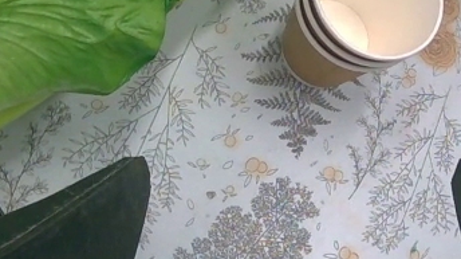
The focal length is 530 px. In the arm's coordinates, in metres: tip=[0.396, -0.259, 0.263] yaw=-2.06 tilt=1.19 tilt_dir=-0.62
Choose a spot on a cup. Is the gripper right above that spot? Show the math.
Cup: at (365, 15)
Spot straight below the gripper: (203, 226)
Gap right in the picture ≈ 0.107 m
Gap up in the picture ≈ 0.156 m
Picture right, in the arm's axes = (cos(yaw), sin(yaw)) = (cos(-2.06), sin(-2.06)) = (-0.470, -0.883)
Picture up, in the arm's axes = (-sin(yaw), cos(yaw)) = (0.883, -0.470)
Move = gap right · picture right + gap up · picture up = 0.107 · (-0.470, -0.883) + 0.156 · (0.883, -0.470) = (0.087, -0.168) m
Target = tip + move = (0.396, -0.259) + (0.087, -0.168) = (0.483, -0.427) m
Length of the move = √(0.087² + (-0.168)²) = 0.189 m
Lined up (within 0.02 m)? 0.189 ≥ 0.02, so no
